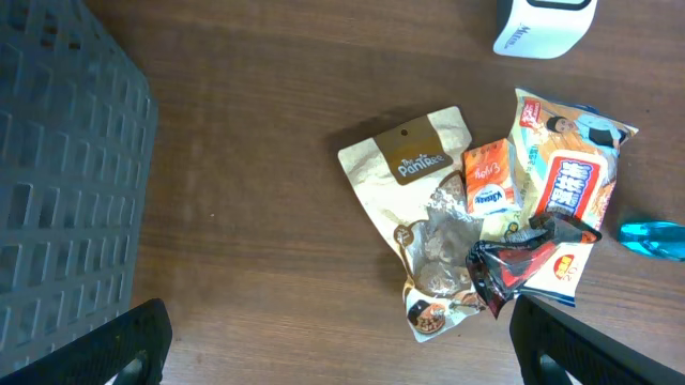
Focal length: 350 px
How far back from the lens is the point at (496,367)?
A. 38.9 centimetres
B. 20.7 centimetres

A. 38.9 centimetres

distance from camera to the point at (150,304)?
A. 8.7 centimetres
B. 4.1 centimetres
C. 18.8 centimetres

A. 8.7 centimetres

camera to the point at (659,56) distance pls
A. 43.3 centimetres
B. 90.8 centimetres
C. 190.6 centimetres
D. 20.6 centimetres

A. 43.3 centimetres

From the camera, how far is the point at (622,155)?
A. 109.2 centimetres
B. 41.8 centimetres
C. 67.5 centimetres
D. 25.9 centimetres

B. 41.8 centimetres

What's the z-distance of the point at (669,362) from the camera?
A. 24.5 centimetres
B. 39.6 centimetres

B. 39.6 centimetres

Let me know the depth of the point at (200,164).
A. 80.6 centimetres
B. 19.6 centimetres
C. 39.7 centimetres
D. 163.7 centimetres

C. 39.7 centimetres

